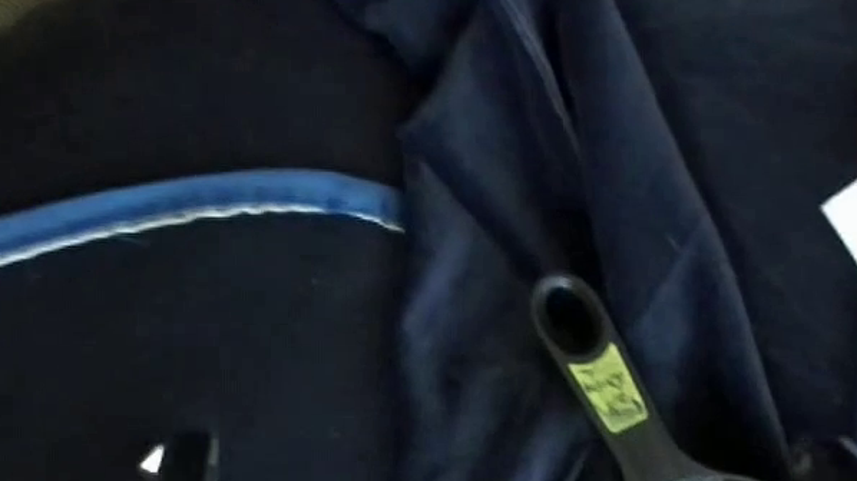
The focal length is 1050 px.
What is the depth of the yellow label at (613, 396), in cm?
35.0
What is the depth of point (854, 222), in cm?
31.1
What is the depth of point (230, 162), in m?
0.38
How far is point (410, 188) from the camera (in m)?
0.38
